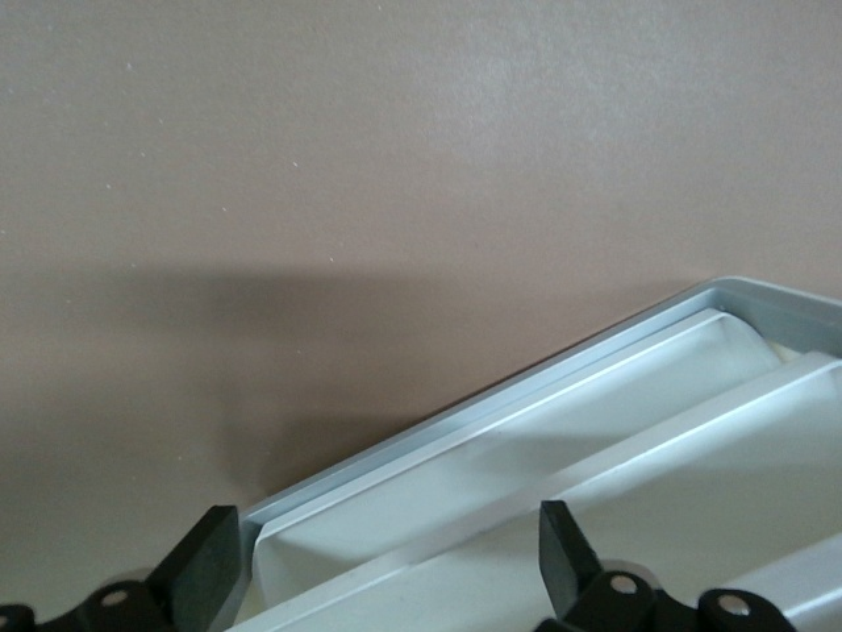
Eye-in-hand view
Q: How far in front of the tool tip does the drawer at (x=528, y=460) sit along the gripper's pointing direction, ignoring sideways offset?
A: 65 millimeters
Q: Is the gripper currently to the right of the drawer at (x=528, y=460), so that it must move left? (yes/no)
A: No
